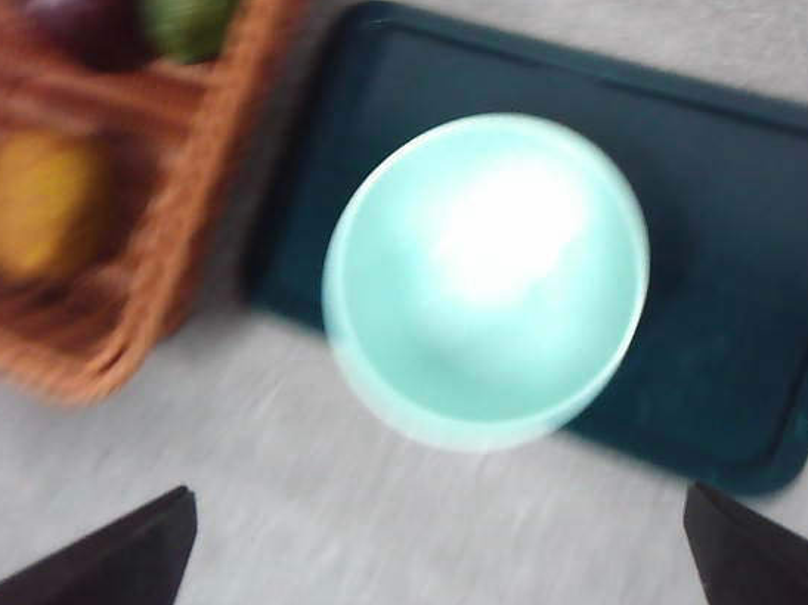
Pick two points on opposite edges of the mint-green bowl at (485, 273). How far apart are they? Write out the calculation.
Actual span ≈ 12.0 cm
Edge pixels: (335, 231), (634, 330)
Span in pixels = √((634 - 335)² + (330 - 231)²) = 315 px
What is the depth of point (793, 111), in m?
0.279
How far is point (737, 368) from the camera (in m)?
0.278
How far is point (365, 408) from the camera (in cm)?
31.6
